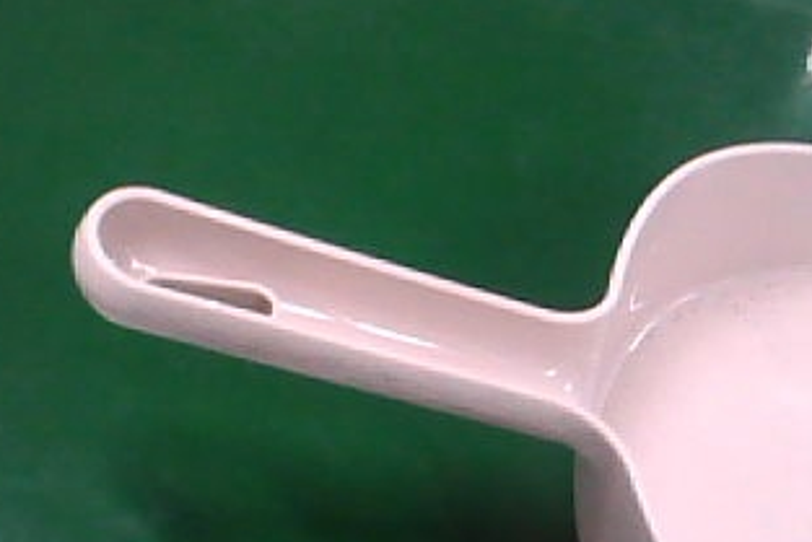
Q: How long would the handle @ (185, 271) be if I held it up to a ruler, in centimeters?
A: 11.9 cm.
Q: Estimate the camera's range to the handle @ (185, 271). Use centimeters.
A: 27.4 cm.
